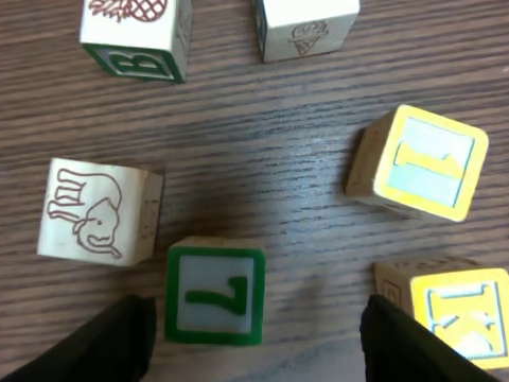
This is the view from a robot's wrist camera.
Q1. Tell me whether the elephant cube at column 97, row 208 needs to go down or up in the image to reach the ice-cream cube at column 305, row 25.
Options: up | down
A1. up

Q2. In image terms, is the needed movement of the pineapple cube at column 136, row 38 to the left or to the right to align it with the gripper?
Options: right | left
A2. right

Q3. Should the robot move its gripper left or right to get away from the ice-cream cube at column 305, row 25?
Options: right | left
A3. left

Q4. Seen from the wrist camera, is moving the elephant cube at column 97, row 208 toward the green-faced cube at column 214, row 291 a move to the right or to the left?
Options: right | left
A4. right

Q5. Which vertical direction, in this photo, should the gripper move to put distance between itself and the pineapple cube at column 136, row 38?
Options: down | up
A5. down

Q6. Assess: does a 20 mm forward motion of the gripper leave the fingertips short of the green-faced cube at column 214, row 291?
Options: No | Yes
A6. No

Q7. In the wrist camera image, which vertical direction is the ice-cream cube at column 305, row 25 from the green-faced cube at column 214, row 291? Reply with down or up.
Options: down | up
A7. up

